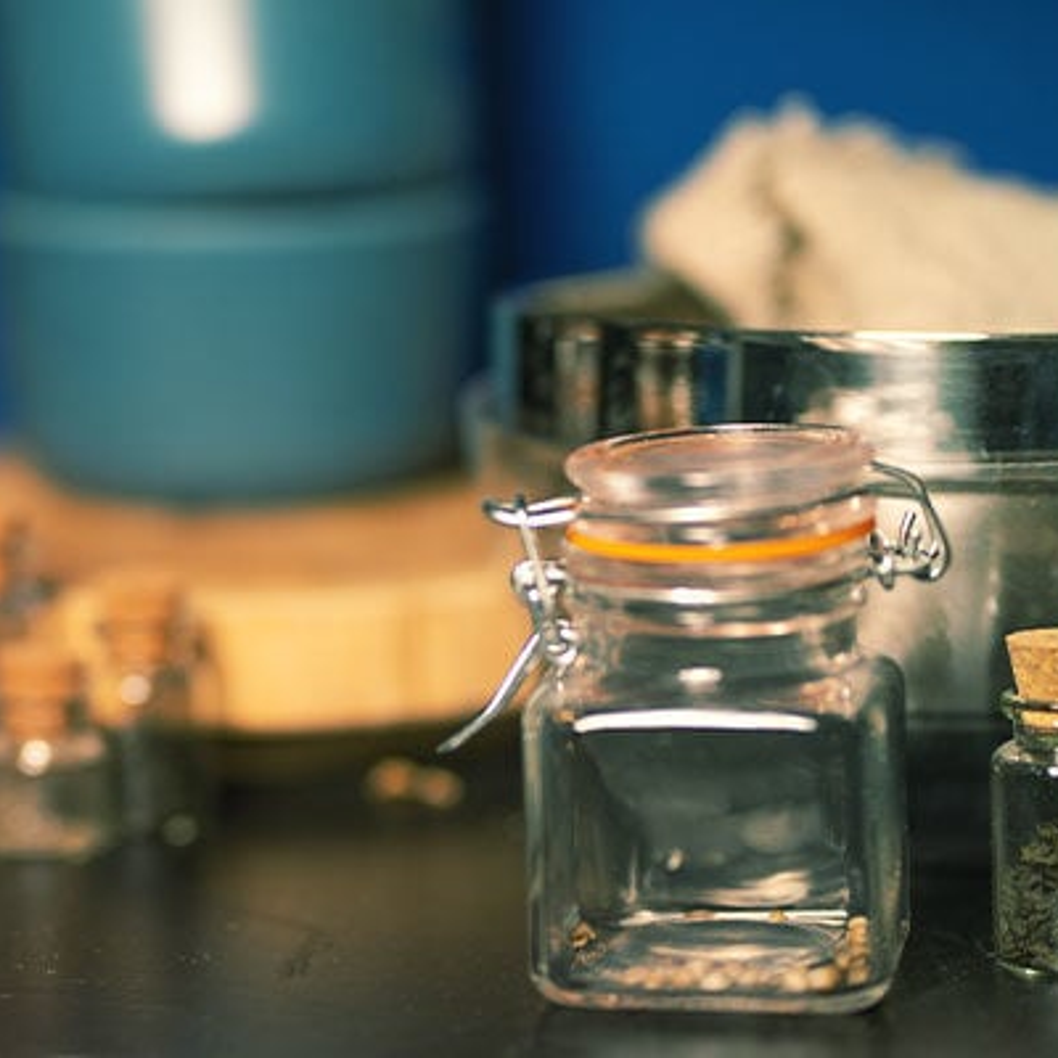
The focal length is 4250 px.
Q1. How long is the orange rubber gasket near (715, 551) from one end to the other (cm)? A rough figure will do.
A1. Somewhere around 4 cm.

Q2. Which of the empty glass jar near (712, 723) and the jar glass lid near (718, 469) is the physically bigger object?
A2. It's the empty glass jar.

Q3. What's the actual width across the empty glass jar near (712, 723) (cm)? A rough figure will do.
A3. About 6 cm.

